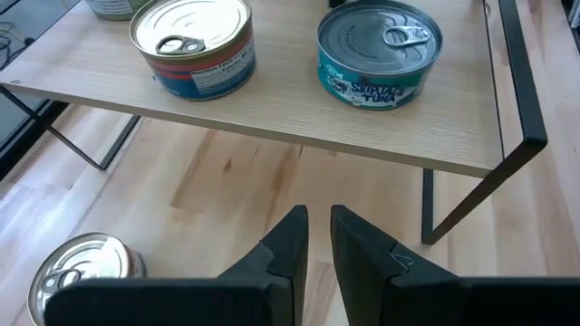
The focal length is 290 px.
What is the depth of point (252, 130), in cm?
20.8
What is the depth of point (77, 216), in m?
0.337
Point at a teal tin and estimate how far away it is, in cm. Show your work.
Location: (379, 35)
Edge pixels: (319, 55), (439, 55)
Span in pixels = 439 - 319 = 120 px
Physical span: about 7.7 cm
Distance = focal length * physical span / span in pixels = 290 * 7.7 / 120 = 18.6 cm
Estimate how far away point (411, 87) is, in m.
0.193
